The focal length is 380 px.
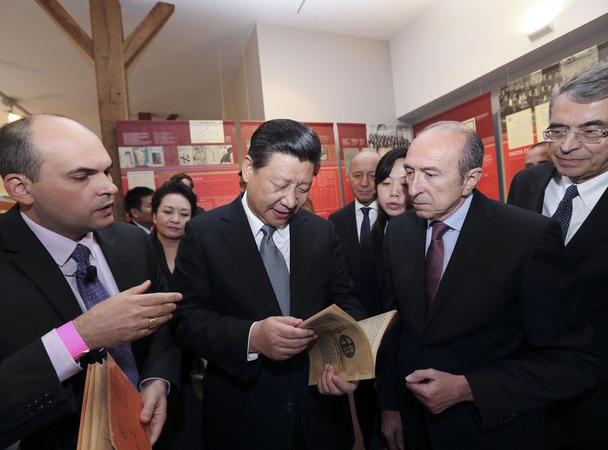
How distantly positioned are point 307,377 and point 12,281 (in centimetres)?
109

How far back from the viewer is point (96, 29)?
463 cm

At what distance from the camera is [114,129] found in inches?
181

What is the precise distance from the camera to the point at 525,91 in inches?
166

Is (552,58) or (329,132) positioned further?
(329,132)

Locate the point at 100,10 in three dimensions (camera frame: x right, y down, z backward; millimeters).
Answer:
(-2509, -2647, -4648)

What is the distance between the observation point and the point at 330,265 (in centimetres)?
169

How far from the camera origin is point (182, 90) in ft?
27.2

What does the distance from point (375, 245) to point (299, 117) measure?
3750mm

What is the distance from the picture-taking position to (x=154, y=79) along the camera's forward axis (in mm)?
7602

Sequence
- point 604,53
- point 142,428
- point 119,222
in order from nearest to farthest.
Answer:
1. point 142,428
2. point 119,222
3. point 604,53

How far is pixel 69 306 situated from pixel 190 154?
3819mm

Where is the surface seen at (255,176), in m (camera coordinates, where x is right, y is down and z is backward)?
(-0.20, -0.20, -1.54)

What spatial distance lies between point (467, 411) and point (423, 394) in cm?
23

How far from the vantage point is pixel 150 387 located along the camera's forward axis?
138 centimetres

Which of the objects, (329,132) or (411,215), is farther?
(329,132)

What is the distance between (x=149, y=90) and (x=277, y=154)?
310 inches

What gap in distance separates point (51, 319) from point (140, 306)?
0.31 m

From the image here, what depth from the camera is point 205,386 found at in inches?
63.5

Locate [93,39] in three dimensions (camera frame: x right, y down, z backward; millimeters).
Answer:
(-2599, -2286, -4645)

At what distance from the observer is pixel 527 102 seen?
13.8 feet

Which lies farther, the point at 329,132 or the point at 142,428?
the point at 329,132

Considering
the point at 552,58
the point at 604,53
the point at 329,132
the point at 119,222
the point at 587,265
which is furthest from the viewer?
the point at 329,132
